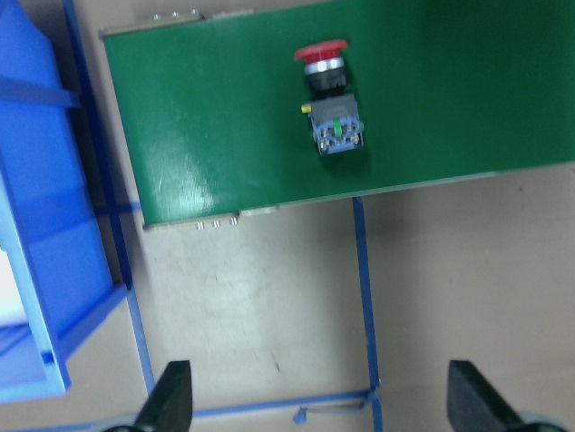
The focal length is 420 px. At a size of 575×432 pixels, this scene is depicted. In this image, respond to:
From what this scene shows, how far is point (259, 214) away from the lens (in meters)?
0.416

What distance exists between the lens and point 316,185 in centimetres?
34.0

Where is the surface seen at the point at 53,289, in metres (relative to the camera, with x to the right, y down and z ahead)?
(-0.178, 0.056, 0.322)

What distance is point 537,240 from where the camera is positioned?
1.383ft

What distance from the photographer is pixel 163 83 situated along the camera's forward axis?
32.5 centimetres

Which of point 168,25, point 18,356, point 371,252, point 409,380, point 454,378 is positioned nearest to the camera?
point 454,378

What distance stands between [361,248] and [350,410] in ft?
0.605

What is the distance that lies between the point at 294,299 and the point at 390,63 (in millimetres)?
243

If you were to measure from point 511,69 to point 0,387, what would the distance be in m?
0.451

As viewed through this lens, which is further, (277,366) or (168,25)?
(277,366)

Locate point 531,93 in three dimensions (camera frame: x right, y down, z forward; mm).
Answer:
(190, -96, 326)

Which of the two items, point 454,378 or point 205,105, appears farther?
point 205,105

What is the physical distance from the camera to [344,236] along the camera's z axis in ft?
1.379

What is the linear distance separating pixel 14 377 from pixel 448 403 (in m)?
0.316

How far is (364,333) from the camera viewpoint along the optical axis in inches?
17.37

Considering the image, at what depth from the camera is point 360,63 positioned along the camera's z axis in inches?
12.72

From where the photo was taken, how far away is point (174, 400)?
12.4 cm

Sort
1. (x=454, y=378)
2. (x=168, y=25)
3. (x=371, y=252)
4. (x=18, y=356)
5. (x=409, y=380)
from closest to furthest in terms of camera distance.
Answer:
1. (x=454, y=378)
2. (x=168, y=25)
3. (x=18, y=356)
4. (x=371, y=252)
5. (x=409, y=380)

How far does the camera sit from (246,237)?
420 millimetres

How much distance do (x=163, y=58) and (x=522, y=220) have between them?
1.197 ft

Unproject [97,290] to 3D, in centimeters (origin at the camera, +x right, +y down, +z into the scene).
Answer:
(-17.6, 6.9, 39.1)

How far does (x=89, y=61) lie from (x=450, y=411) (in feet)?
1.306
